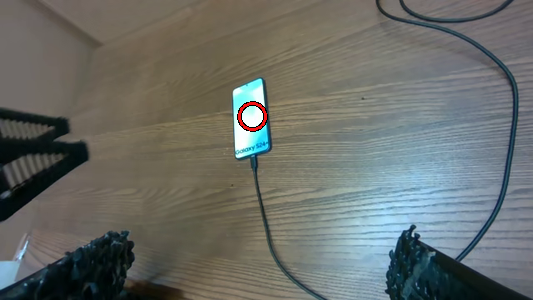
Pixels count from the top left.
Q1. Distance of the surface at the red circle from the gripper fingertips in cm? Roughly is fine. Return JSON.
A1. {"value_cm": 44}

